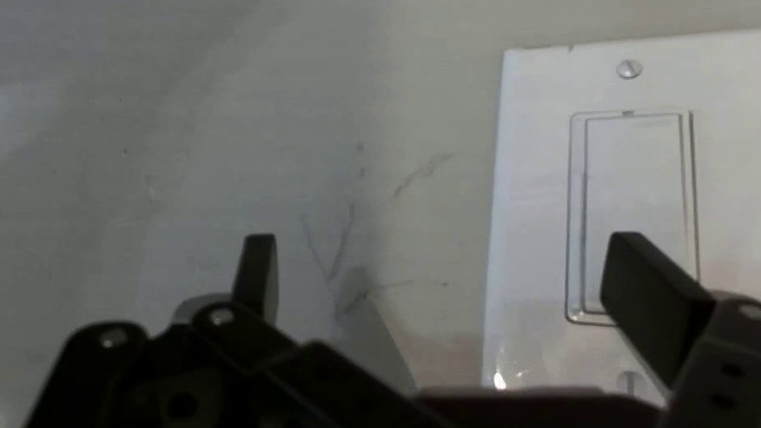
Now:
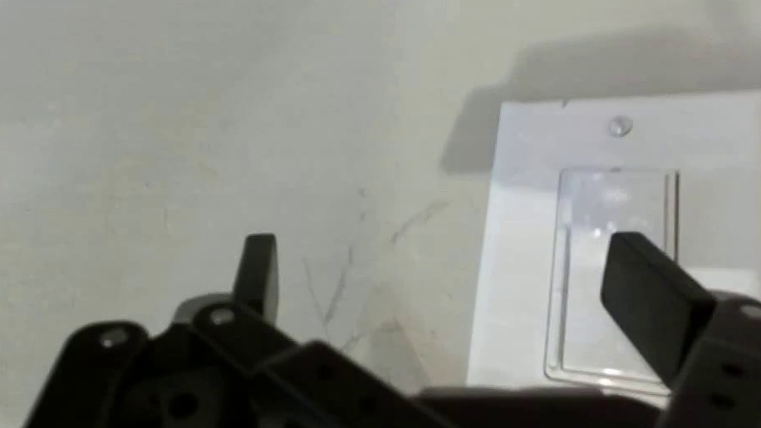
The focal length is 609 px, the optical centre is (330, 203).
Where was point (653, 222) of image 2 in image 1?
[669, 162]
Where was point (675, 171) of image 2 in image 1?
[688, 111]
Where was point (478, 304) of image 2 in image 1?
[491, 255]
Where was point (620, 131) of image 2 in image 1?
[629, 74]
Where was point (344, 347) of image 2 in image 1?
[351, 307]
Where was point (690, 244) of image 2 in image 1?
[709, 184]
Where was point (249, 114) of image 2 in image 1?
[232, 69]
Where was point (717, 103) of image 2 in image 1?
[726, 43]
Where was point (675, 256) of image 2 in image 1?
[691, 197]
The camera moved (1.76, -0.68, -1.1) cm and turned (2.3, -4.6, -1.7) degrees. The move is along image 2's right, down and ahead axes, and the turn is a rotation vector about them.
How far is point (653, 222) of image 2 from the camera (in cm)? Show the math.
Same point in image 1: (669, 162)
Lens distortion: small
Without the rotation = (669, 162) rotated by (-2.3, 4.6, 1.7) degrees = (736, 196)
Shift in x = 736 − 653 = 83 px
Pixels from centre = 736 − 330 = 406 px
Depth = (focal length × move right − pixels from centre × move ahead) ÷ shift = (609 × 1.76 − 406 × (-1.1)) ÷ 83 = (1071.84 − (-446.6)) ÷ 83 = 1518.44 ÷ 83 = 18.3 cm
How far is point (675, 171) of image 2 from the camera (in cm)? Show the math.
Same point in image 1: (688, 111)
Lens distortion: small
Without the rotation = (688, 111) rotated by (-2.3, 4.6, 1.7) degrees = (758, 144)
Shift in x = 758 − 675 = 83 px
Pixels from centre = 758 − 330 = 428 px
Depth = (focal length × move right − pixels from centre × move ahead) ÷ shift = (609 × 1.76 − 428 × (-1.1)) ÷ 83 = (1071.84 − (-470.8)) ÷ 83 = 1542.64 ÷ 83 = 18.6 cm
